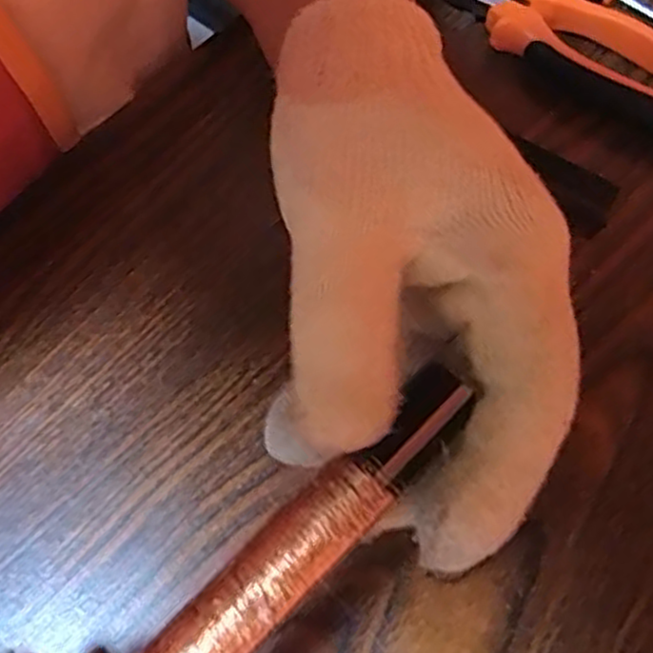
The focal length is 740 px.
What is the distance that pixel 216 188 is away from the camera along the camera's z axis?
0.313m

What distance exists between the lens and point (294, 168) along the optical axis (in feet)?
0.657

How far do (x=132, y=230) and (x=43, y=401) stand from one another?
0.076 m

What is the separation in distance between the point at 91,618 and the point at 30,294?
0.122 meters

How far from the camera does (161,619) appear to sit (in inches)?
10.05

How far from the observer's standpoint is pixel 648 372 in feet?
0.908

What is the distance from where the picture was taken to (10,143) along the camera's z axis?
26.4 cm

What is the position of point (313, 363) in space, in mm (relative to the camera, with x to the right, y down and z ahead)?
(-3, 7, 181)

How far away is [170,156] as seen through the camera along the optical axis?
0.325 m

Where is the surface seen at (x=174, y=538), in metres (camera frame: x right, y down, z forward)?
(-0.050, 0.068, 0.264)

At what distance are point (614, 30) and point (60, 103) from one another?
0.797 feet

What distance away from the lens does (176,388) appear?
28.3 centimetres

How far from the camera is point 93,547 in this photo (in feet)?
0.865

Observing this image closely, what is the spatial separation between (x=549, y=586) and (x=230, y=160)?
0.203m

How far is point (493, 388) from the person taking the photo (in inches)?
7.58

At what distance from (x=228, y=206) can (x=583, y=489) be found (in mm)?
173

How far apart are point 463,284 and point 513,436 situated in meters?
0.039

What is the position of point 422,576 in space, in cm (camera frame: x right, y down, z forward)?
(3.1, 7.7, 25.4)

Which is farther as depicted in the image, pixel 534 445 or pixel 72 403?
pixel 72 403
